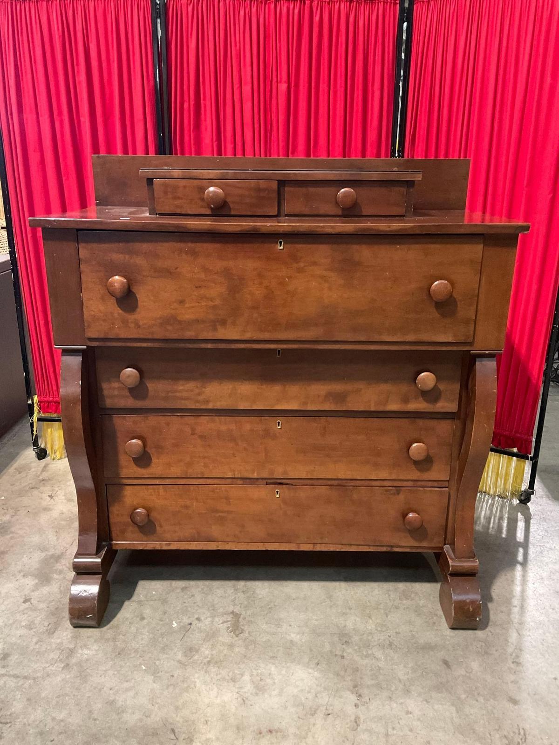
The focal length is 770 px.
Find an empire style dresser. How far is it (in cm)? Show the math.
Position in the image: (276, 361)
Edge pixels: (64, 361), (493, 361)
Apparent size = 493 − 64 = 429 px
True size ≈ 103.8 cm
Distance = focal length × true size ÷ apparent size = 770 × 103.8 ÷ 429 = 186.3 cm
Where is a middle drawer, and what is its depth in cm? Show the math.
Position in the image: (277, 380)
Edge pixels: (98, 377), (459, 383)
Apparent size = √((459 − 98)² + (383 − 377)²) = 361 px
True size ≈ 87.7 cm
Distance = focal length × true size ÷ apparent size = 770 × 87.7 ÷ 361 = 187.1 cm
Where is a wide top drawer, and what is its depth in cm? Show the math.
Position in the image: (279, 287)
Edge pixels: (82, 285), (475, 290)
Apparent size = √((475 − 82)² + (290 − 285)²) = 393 px
True size ≈ 90.2 cm
Distance = focal length × true size ÷ apparent size = 770 × 90.2 ÷ 393 = 176.7 cm
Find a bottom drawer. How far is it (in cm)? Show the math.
Position in the image: (279, 514)
Edge pixels: (110, 514), (443, 517)
Apparent size = √((443 − 110)² + (517 − 514)²) = 333 px
True size ≈ 86.0 cm
Distance = focal length × true size ÷ apparent size = 770 × 86.0 ÷ 333 = 198.9 cm
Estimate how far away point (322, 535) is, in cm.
199.3
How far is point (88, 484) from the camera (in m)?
1.919
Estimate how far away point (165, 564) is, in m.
2.187
